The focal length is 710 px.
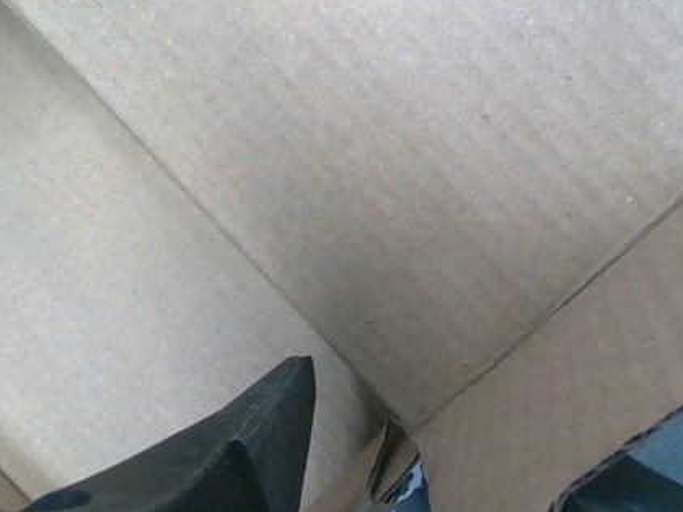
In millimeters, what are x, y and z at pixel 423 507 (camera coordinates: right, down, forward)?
(21, 64, 176)

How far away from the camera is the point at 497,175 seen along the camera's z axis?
124 millimetres

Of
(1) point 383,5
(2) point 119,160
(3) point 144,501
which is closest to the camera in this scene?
(3) point 144,501

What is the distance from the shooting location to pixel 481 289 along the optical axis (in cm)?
12.4

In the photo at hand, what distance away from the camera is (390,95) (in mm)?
128

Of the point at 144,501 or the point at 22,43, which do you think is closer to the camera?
the point at 144,501

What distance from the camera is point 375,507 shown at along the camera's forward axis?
0.179m

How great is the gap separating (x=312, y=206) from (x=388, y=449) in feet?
0.245

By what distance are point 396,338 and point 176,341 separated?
3.19 inches

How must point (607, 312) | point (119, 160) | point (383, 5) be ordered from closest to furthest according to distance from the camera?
point (607, 312), point (383, 5), point (119, 160)

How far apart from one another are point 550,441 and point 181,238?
122mm

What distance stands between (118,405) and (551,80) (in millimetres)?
140

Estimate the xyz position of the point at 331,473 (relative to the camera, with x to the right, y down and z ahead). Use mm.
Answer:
(-2, 56, 181)

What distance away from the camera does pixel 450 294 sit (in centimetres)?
12.6

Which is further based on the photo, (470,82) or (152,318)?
(152,318)

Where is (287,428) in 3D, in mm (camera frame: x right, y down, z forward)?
(-9, 30, 123)

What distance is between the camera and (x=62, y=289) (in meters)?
0.198

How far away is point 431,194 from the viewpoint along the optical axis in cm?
12.6

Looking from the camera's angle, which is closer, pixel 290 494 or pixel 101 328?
pixel 290 494

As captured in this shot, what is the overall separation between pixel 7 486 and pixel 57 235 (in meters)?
0.072

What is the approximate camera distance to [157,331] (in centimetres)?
19.2

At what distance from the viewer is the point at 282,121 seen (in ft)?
0.430

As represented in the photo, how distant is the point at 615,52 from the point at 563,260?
0.038 m
